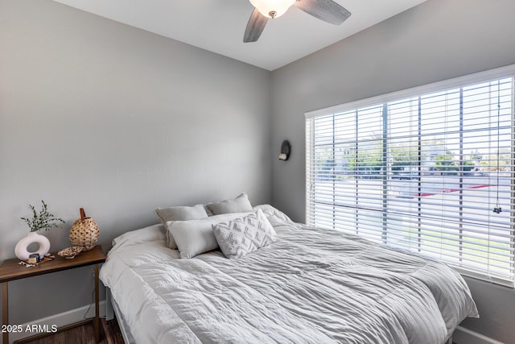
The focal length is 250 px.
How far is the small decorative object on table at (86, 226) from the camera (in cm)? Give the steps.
Edge pixels: (81, 207), (85, 250)
Actual span: about 35.3 cm
Span in pixels = sqrt((85 - 81)^2 + (250 - 207)^2) = 43 px
Depth = focal length * actual span / span in pixels = 250 * 35.3 / 43 = 205.2 cm
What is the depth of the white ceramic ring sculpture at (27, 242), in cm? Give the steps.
Edge pixels: (15, 246), (50, 246)
Actual span: about 26.4 cm
Span in pixels = 50 - 15 = 35 px
Depth = focal length * actual span / span in pixels = 250 * 26.4 / 35 = 188.6 cm
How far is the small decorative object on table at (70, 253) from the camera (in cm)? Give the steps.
Edge pixels: (57, 255), (83, 248)
Actual span: about 21.1 cm
Span in pixels = sqrt((83 - 57)^2 + (255 - 248)^2) = 27 px
Depth = focal length * actual span / span in pixels = 250 * 21.1 / 27 = 195.4 cm
